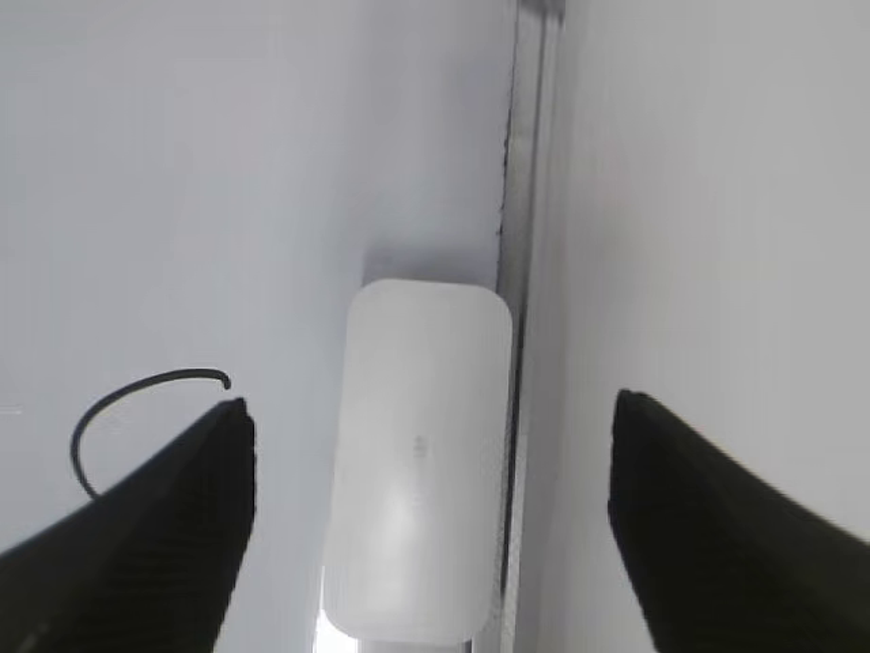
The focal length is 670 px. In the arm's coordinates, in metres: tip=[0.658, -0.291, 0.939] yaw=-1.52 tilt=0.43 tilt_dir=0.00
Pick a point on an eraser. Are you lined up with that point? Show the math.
Eraser: pixel (431, 403)
Going straight down, the gripper lands at: (417, 367)
Offset right in the image ≈ 0.005 m
Offset up in the image ≈ -0.014 m
Image right, in the arm's axes = (cos(yaw), sin(yaw)) = (cos(-1.52), sin(-1.52)) = (0.051, -0.999)
Image up, in the arm's axes = (-sin(yaw), cos(yaw)) = (0.999, 0.051)
Move = offset right · image right + offset up · image up = 0.005 · (0.051, -0.999) + (-0.014) · (0.999, 0.051) = (-0.014, -0.006) m
Target = tip + move = (0.658, -0.291) + (-0.014, -0.006) = (0.644, -0.297) m
Length of the move = √((-0.014)² + (-0.006)²) = 0.015 m
Lined up (within 0.02 m)? 0.015 < 0.02, so yes
